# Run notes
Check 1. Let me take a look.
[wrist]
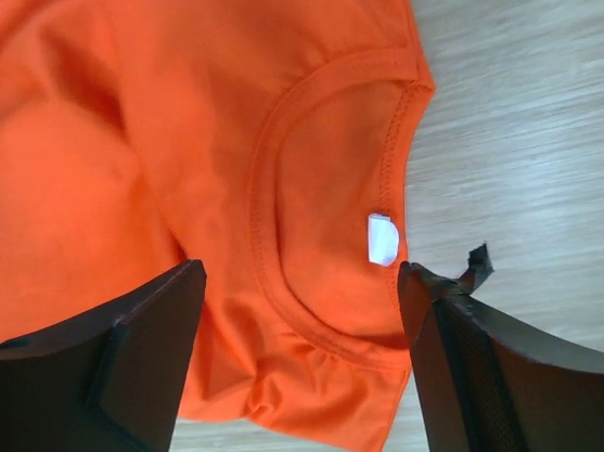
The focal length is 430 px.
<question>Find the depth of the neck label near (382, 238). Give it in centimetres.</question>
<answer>22.2 cm.</answer>
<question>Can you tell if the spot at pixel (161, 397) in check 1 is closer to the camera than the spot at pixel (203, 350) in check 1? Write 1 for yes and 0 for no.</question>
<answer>1</answer>
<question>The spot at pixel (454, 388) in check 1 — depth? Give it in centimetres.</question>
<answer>9.5 cm.</answer>
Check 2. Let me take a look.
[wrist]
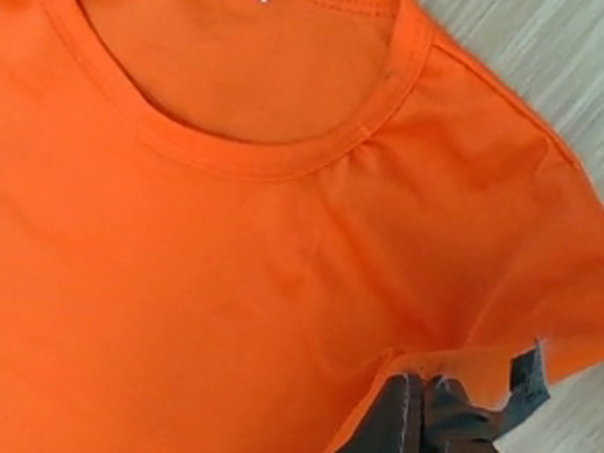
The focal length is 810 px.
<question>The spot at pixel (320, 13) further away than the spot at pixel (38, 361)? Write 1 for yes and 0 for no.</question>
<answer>0</answer>
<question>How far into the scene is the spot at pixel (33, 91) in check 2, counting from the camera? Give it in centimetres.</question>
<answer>36.6 cm.</answer>
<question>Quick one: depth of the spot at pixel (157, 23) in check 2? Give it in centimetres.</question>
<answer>34.2 cm.</answer>
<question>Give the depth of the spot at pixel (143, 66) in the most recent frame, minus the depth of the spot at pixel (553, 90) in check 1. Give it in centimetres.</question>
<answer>15.4 cm.</answer>
